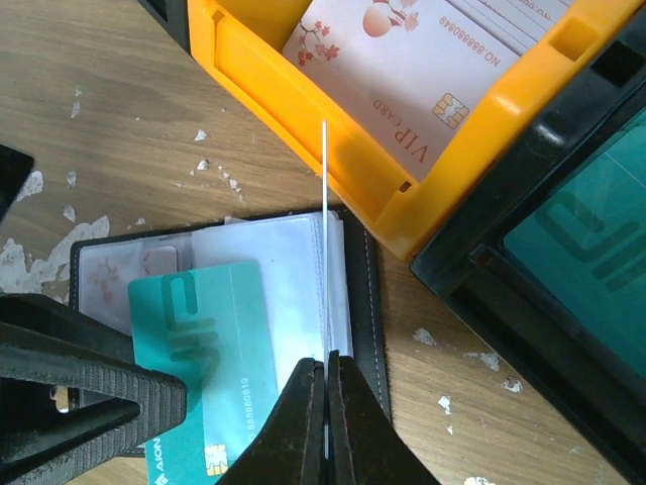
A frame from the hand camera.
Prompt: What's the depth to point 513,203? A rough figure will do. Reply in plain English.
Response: Its depth is about 0.09 meters.

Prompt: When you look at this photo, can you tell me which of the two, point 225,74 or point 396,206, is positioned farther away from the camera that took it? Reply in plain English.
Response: point 225,74

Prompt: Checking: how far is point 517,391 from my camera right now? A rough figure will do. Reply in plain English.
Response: 0.14 meters, roughly.

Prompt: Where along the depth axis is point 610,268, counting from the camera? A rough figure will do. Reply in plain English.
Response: About 0.13 meters from the camera.

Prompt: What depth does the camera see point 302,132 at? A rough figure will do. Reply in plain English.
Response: I'd estimate 0.14 meters.

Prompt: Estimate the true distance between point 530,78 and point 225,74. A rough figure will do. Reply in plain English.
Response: Best guess: 0.11 meters.

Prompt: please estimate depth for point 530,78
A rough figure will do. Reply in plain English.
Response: 0.08 meters.

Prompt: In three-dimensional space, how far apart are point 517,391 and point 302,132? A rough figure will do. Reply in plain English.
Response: Approximately 0.12 meters.

